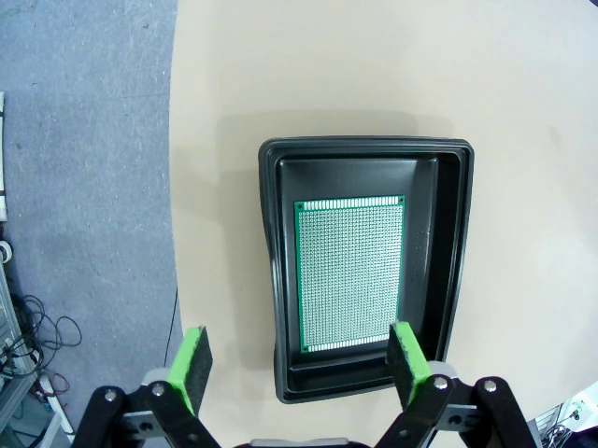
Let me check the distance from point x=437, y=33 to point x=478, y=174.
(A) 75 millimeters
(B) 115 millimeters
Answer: B
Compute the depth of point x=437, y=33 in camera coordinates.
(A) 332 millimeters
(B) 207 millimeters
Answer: B
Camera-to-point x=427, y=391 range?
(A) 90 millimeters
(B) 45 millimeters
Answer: A
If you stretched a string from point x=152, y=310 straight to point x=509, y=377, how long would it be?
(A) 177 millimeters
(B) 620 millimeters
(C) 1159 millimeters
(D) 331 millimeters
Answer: C
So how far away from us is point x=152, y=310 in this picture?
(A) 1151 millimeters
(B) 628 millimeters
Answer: A
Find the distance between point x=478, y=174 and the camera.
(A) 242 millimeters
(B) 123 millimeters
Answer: A
